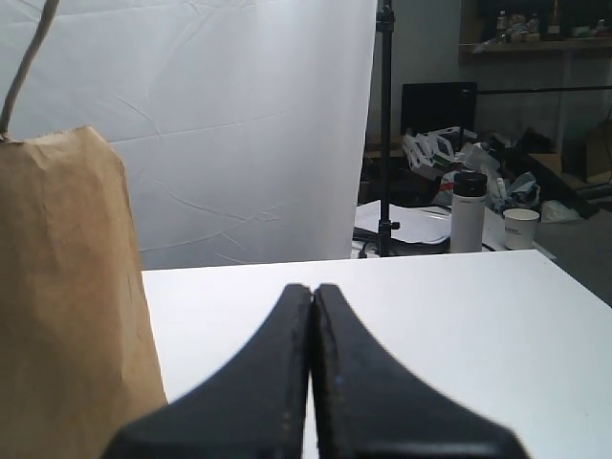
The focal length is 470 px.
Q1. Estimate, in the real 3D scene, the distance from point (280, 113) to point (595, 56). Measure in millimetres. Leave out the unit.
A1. 3264

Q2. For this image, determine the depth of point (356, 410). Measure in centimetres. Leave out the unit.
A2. 6.1

